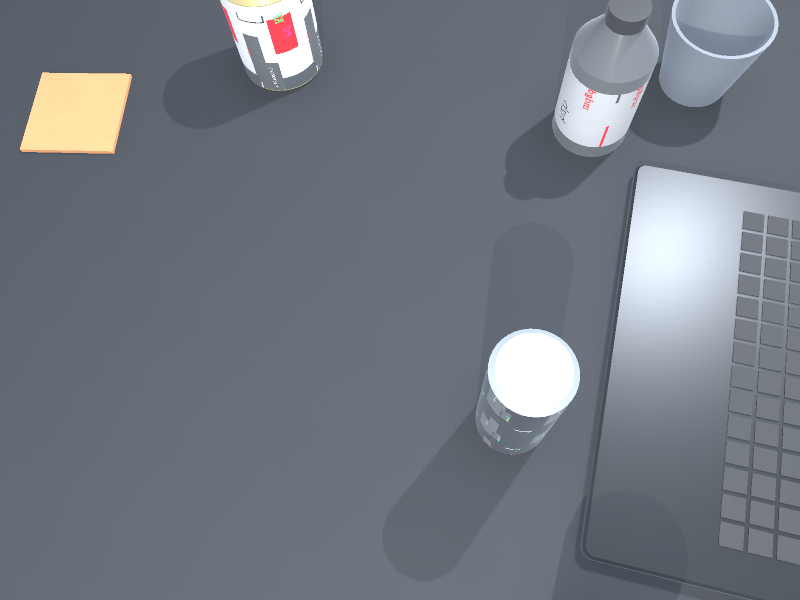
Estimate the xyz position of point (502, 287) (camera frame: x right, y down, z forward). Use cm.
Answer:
(8.3, -1.0, 56.8)

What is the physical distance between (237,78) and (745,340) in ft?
1.614

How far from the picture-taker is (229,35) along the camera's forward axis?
677 mm

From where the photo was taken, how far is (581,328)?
0.553m

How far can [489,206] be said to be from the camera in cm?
59.6

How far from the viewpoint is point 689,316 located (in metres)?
0.540

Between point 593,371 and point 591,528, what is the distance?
4.61 inches

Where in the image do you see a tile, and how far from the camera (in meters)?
[77, 113], 0.646 meters

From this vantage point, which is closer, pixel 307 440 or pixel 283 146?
pixel 307 440

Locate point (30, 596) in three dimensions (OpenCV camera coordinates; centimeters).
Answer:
(-26.0, 20.9, 49.7)

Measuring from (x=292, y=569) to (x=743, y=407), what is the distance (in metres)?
0.344

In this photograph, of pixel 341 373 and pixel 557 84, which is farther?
pixel 557 84

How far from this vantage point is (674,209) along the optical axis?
574mm

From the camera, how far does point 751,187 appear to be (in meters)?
0.579

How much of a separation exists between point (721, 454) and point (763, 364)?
0.077 meters

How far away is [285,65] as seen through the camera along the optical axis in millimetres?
616

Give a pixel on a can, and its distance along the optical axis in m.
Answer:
(525, 389), 0.400 m

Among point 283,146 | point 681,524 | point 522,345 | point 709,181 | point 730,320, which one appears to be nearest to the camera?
point 522,345

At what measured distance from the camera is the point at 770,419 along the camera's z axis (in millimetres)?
507
